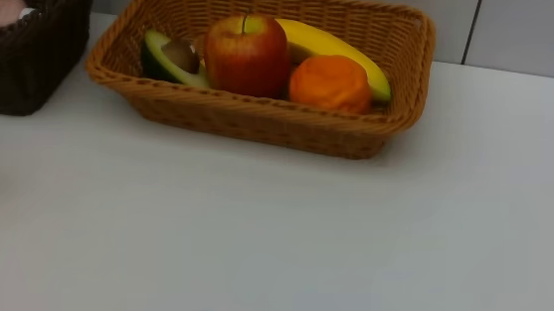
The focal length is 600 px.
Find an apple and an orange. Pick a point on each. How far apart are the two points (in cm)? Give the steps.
Apple: pixel (246, 54), depth ≈ 52.5 cm
Orange: pixel (325, 81), depth ≈ 52.6 cm
Difference in the image plane ≈ 7.3 cm
Depth difference = 52.6 - 52.5 = 0.1 cm
Straight-line distance = sqrt(difference in the image plane^2 + depth difference^2) = sqrt(7.3^2 + 0.1^2) = 7.3 cm
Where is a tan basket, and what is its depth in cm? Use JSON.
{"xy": [177, 5], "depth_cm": 62.9}
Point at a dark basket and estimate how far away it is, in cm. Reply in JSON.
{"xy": [43, 45], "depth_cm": 53.7}
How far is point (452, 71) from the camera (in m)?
0.670
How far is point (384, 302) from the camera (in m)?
0.454
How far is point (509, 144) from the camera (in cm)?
58.9
